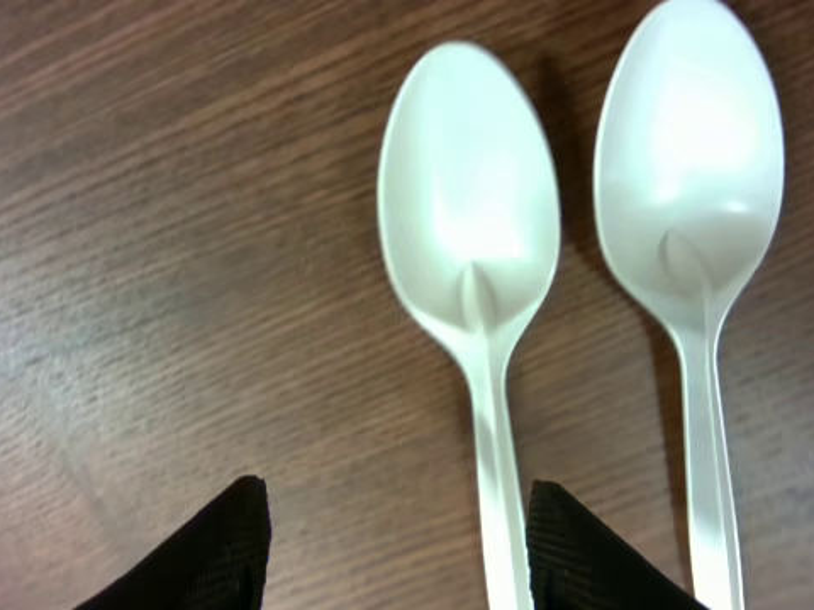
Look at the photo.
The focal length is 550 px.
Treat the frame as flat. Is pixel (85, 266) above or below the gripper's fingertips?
above

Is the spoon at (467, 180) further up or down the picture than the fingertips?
up

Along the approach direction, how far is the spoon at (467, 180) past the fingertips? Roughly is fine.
4 cm

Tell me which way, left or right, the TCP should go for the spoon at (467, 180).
right

